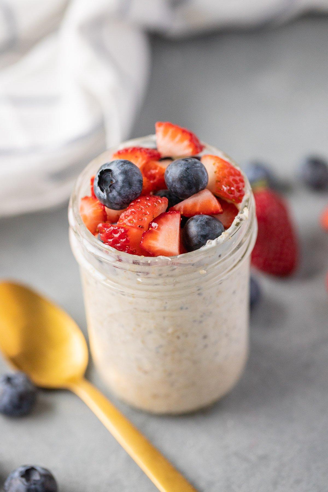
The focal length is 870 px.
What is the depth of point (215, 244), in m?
0.30
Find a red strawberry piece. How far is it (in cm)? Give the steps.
Pixel: (274, 235)
Opposite edges: (268, 189), (280, 275)
Size in the image = sqrt((280 - 268)**2 + (275 - 189)**2) = 87 px
True size ~ 4.1 cm
Depth = focal length * true size / size in the image = 870 * 4.1 / 87 = 41.0 cm
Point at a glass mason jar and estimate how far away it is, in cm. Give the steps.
Pixel: (167, 310)
Opposite edges: (120, 145), (195, 409)
Size in the image = sqrt((195 - 120)**2 + (409 - 145)**2) = 274 px
True size ~ 10.5 cm
Depth = focal length * true size / size in the image = 870 * 10.5 / 274 = 33.3 cm
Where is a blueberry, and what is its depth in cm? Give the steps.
Pixel: (118, 184)
Opposite edges: (102, 203), (133, 164)
Size in the image = sqrt((133 - 102)**2 + (203 - 164)**2) = 50 px
True size ~ 1.8 cm
Depth = focal length * true size / size in the image = 870 * 1.8 / 50 = 31.3 cm
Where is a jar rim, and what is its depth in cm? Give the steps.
Pixel: (154, 260)
Opposite edges: (70, 210), (251, 222)
Size in the image = sqrt((251 - 70)**2 + (222 - 210)**2) = 181 px
True size ~ 6.6 cm
Depth = focal length * true size / size in the image = 870 * 6.6 / 181 = 31.7 cm
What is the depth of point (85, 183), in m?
0.34
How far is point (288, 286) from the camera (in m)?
0.41
